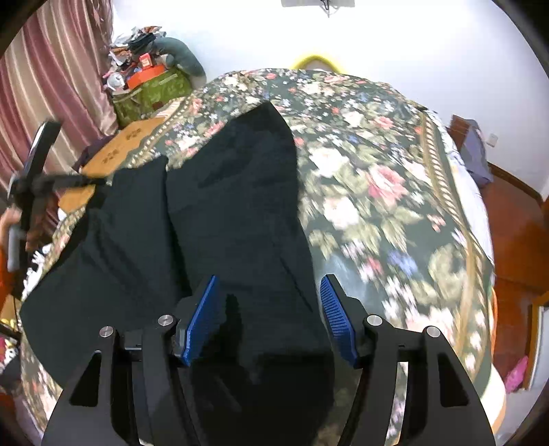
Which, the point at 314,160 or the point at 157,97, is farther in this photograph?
the point at 157,97

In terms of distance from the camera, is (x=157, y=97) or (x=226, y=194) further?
(x=157, y=97)

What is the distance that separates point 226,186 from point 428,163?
350 mm

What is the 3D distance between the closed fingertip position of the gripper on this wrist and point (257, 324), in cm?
2.6

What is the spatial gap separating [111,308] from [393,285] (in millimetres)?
231

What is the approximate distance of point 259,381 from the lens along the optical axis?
10.4 cm

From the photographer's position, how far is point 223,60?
113.4 centimetres

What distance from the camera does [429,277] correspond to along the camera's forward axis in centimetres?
13.3

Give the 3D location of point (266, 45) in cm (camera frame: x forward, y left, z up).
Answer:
(96.6, 1.0, 114.3)

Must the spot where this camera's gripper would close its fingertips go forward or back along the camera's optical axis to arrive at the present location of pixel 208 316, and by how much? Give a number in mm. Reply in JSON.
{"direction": "back", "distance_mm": 40}

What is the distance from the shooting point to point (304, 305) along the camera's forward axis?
0.129 metres

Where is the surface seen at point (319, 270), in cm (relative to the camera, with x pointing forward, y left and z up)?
(15.1, -3.8, -3.1)

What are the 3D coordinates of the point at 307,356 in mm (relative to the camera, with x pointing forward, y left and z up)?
(111, -24, -79)

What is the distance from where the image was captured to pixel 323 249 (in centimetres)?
16.2

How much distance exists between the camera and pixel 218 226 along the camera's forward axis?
0.164 m

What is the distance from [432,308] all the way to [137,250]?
9.93 inches

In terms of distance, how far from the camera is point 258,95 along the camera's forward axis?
1.654 ft

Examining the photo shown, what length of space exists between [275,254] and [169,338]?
97mm

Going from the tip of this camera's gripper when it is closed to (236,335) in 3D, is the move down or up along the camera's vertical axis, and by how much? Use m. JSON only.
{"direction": "down", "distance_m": 0.032}

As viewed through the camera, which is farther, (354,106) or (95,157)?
(95,157)

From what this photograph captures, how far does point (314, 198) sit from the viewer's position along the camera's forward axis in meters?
0.197

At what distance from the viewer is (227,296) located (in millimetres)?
136

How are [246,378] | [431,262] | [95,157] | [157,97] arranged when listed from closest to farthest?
[246,378], [431,262], [95,157], [157,97]

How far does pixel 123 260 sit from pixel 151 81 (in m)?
1.502

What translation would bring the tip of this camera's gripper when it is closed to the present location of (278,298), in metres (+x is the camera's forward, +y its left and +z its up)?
(0.003, -0.006, -0.009)

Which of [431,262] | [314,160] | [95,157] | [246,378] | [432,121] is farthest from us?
[95,157]

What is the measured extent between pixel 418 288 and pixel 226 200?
6.82 inches
